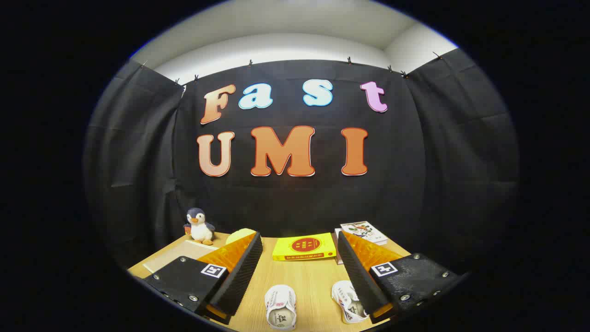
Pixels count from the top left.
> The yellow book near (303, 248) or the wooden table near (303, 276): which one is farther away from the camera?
the yellow book
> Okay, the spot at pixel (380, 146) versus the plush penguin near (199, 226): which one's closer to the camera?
the plush penguin near (199, 226)
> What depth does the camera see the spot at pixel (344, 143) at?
around 80.8 centimeters
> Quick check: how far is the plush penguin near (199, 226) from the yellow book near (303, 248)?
around 51.9 centimeters
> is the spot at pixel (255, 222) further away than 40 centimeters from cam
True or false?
true
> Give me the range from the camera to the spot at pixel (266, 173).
around 82.1 centimeters
